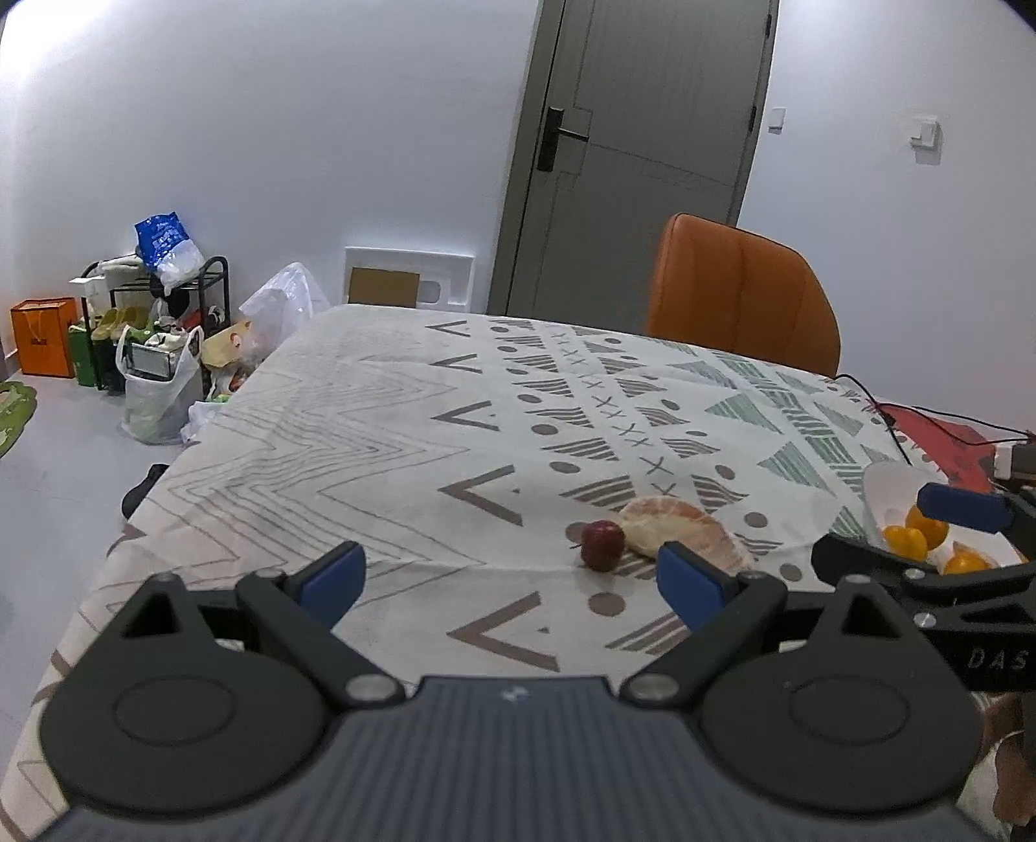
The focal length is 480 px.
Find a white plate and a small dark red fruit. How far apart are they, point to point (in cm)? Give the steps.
White plate: pixel (890, 484), depth ~ 29.6 cm
Small dark red fruit: pixel (602, 536), depth ~ 22.3 cm
Difference in the image plane ~ 25.9 cm
Depth difference = 29.6 - 22.3 = 7.3 cm
Total distance = sqrt(difference in the image plane**2 + depth difference**2) = sqrt(25.9**2 + 7.3**2) = 26.9 cm
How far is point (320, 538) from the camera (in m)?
0.210
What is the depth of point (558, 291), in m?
1.700
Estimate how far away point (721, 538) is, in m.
0.236
